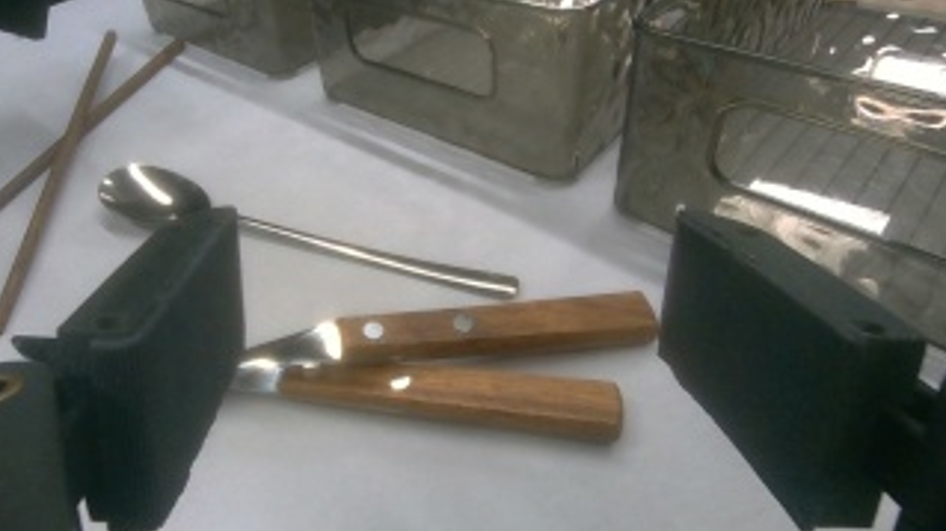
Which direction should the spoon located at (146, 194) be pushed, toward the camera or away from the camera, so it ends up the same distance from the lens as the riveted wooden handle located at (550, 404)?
toward the camera
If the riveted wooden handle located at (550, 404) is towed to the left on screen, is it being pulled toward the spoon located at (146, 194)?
yes
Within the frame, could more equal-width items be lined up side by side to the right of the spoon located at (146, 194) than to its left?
yes
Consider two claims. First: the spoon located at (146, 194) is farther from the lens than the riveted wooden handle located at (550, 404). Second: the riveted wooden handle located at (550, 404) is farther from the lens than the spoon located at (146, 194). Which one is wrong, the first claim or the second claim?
the second claim
